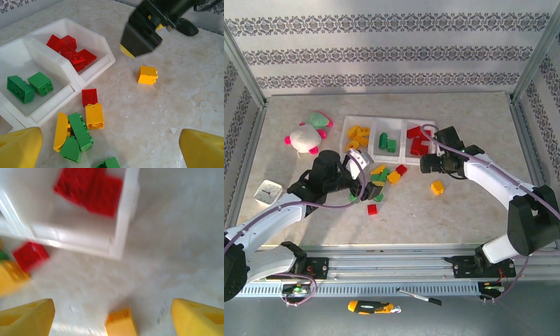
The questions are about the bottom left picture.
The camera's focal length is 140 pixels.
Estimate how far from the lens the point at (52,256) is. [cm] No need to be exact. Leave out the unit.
20
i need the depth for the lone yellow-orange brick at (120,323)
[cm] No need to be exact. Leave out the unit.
15
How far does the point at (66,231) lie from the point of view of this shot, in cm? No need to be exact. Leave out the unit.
15
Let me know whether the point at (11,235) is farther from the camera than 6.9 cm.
Yes
